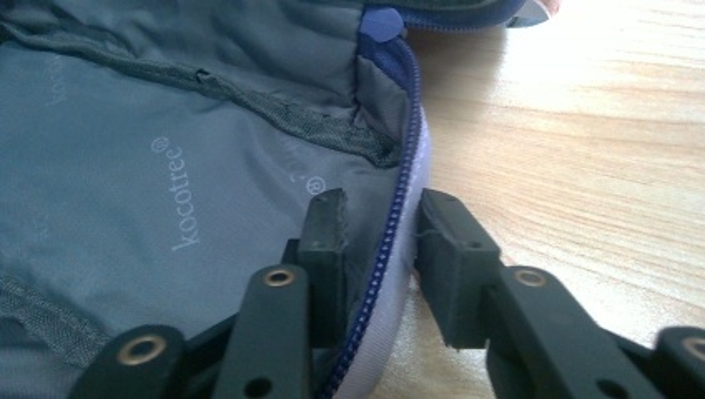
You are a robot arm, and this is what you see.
So how far away from us is the spot at pixel column 185, row 82 in this picture? 5.5 inches
What's the depth of the spot at pixel column 511, row 298 in this frame? 2.4 inches
Between the spot at pixel column 552, row 24 and the spot at pixel column 511, row 298, how far is it? 5.7 inches
is the spot at pixel column 288, row 198 more distant from the lens than the spot at pixel column 258, row 103 No
